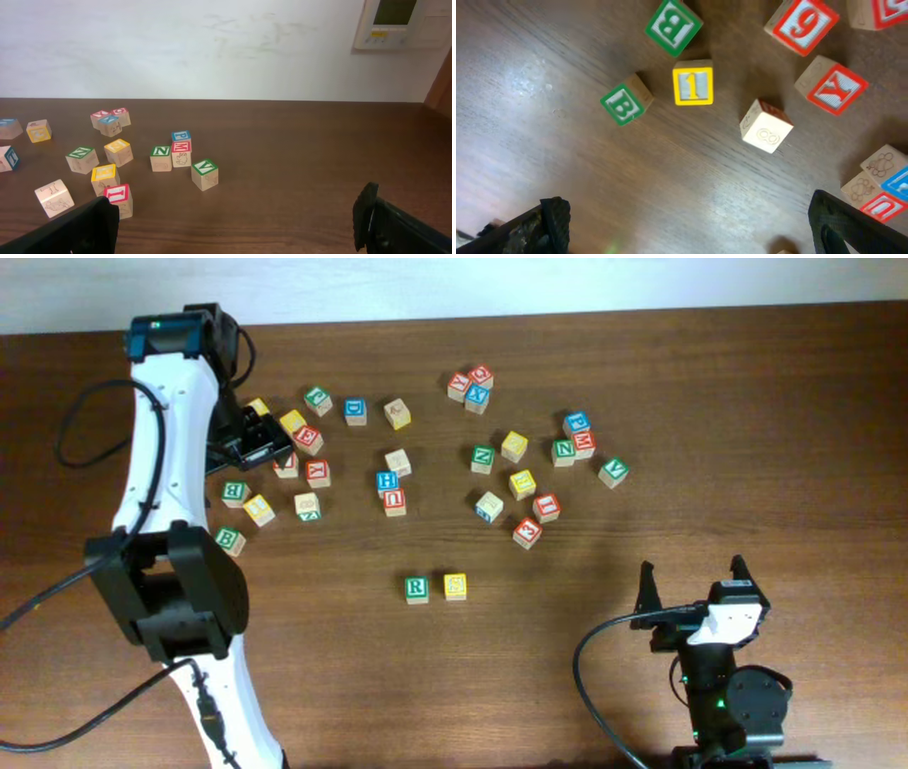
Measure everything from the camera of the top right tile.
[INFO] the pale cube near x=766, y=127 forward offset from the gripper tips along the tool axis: 3.8 inches
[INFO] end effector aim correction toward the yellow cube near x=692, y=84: Right: 0.3 inches, up: 0.9 inches
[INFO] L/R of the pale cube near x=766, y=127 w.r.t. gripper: Right
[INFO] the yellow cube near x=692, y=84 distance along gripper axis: 4.1 inches
